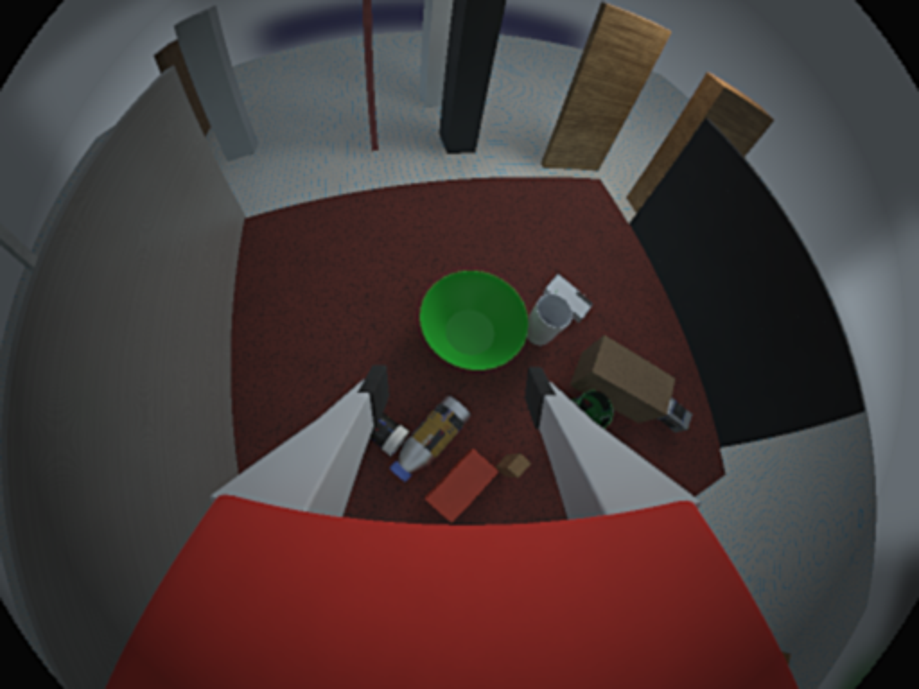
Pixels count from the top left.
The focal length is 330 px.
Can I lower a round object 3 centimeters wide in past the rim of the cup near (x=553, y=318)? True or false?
true
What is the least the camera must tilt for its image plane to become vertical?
approx. 68°
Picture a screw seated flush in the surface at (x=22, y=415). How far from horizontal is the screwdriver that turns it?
approx. 0°
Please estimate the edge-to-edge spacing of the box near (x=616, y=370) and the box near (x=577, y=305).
approx. 6 centimeters
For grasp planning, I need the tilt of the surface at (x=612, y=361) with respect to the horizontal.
approx. 0°
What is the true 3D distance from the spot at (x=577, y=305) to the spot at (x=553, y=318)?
approx. 6 centimeters
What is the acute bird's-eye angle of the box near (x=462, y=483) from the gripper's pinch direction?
approx. 48°
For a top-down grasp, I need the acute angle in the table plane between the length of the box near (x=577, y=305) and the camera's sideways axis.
approx. 41°
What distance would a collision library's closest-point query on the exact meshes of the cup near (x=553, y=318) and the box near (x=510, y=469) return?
approx. 19 centimeters
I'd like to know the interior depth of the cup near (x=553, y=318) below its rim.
approx. 7 centimeters
